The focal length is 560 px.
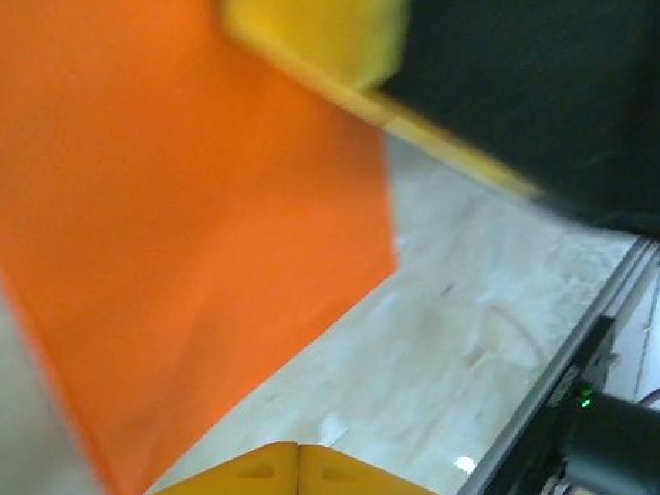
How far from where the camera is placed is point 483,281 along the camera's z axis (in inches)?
8.71

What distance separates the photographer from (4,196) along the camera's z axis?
7.5 cm

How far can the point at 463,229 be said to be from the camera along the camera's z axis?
0.196 meters

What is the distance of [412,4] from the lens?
2.90 inches

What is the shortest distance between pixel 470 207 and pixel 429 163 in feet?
0.122

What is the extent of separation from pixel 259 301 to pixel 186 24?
5.7cm

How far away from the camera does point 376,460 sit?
7.20 inches

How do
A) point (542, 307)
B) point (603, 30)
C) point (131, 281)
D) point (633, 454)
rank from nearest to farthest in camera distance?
point (603, 30) < point (131, 281) < point (542, 307) < point (633, 454)

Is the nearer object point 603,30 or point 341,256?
point 603,30

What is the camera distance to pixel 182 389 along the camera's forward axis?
108mm

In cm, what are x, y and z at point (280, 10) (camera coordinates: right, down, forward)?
(-0.8, -3.6, 8.6)

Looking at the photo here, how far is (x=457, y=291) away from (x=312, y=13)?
0.465ft

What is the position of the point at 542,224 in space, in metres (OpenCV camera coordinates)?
(0.098, -0.010, 0.265)

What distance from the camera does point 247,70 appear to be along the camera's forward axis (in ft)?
0.346

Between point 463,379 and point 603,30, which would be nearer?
point 603,30

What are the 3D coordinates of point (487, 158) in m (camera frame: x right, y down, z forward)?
(0.021, -0.012, 0.077)

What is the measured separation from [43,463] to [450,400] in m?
0.167

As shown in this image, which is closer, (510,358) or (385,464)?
(385,464)

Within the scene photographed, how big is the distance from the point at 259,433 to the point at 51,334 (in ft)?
0.203

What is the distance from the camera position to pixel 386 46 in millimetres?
75

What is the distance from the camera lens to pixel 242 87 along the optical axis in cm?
10.5

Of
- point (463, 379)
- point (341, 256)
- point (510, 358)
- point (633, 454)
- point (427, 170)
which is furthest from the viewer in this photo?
point (633, 454)

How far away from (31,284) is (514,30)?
0.249 ft
